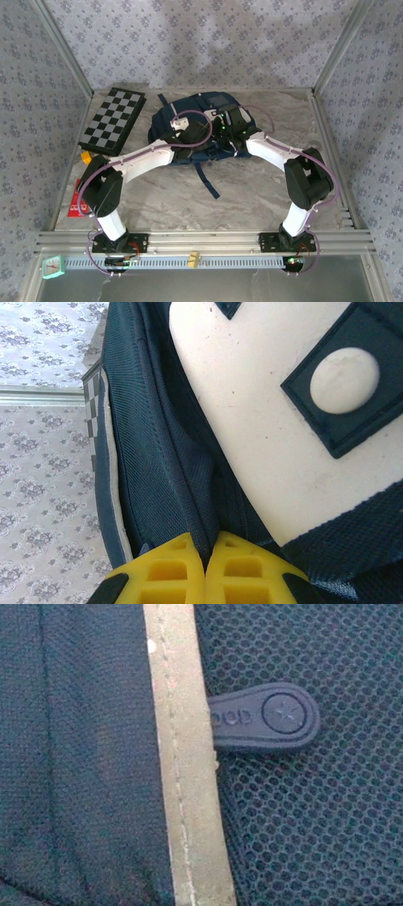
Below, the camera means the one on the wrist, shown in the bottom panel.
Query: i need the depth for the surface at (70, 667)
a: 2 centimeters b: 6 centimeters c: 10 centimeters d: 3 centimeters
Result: c: 10 centimeters
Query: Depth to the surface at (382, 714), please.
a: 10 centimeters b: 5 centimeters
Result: a: 10 centimeters
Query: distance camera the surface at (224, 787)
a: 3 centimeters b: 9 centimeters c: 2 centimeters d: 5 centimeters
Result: b: 9 centimeters
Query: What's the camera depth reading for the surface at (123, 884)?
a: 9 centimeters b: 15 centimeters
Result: a: 9 centimeters
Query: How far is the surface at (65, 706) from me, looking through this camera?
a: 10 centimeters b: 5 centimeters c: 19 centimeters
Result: a: 10 centimeters
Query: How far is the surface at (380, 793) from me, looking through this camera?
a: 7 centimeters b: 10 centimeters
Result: b: 10 centimeters
